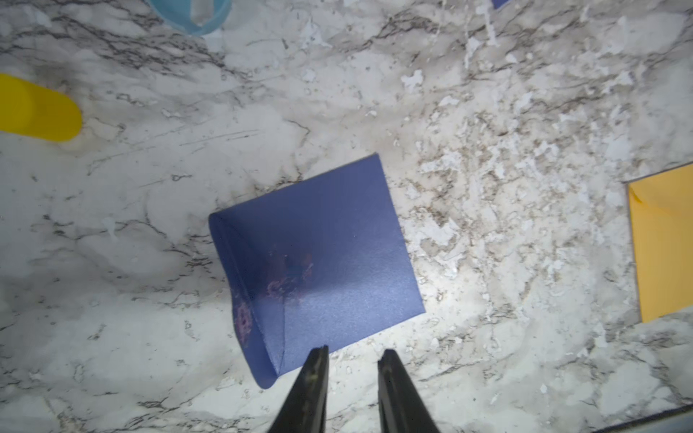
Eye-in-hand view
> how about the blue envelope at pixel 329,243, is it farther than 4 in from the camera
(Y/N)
Y
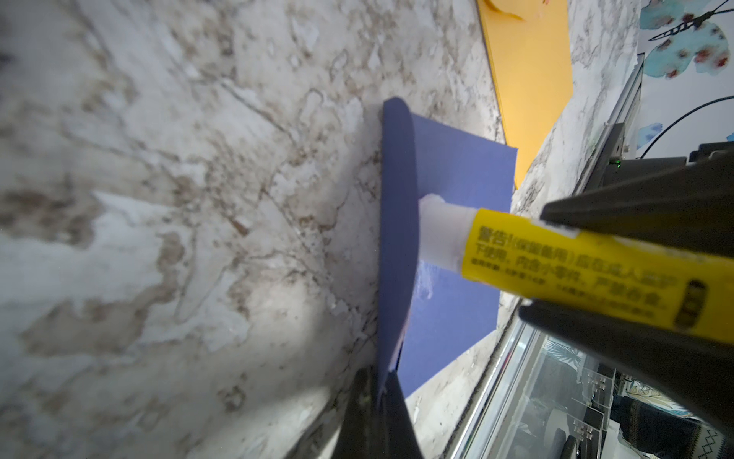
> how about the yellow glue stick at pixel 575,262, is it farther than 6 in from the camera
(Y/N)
N
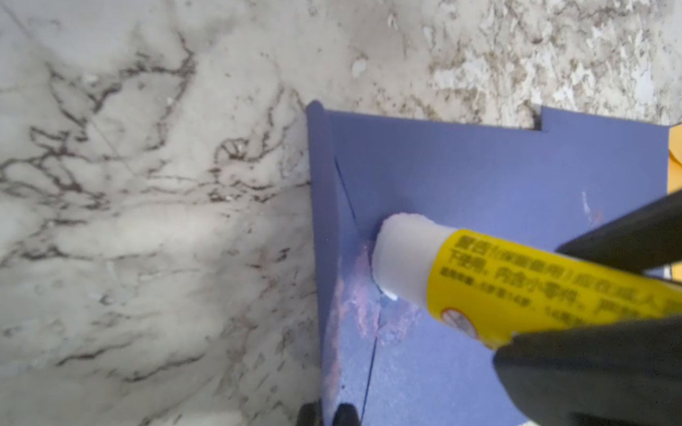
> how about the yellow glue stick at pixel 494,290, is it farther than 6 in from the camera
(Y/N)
N
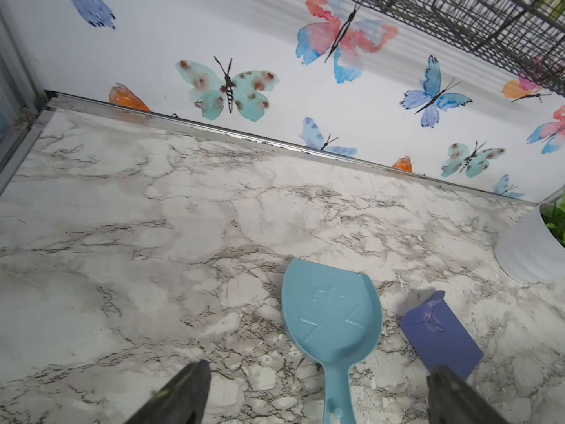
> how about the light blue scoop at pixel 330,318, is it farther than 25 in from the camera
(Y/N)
N
